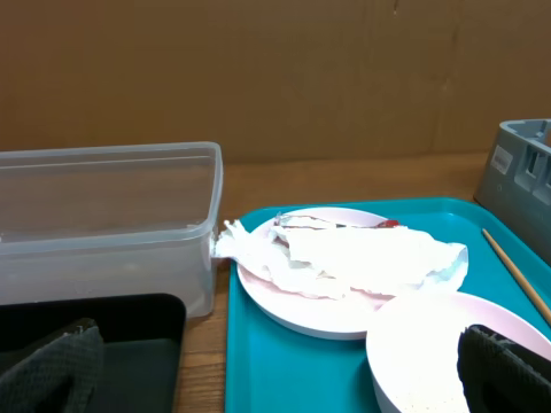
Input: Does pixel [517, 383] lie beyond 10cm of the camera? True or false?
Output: false
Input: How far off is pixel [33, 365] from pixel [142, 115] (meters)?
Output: 0.564
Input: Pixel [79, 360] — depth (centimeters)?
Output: 8.6
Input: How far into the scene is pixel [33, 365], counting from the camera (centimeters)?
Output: 7.1
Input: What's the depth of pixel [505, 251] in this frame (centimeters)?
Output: 39.2
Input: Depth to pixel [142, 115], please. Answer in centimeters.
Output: 58.3
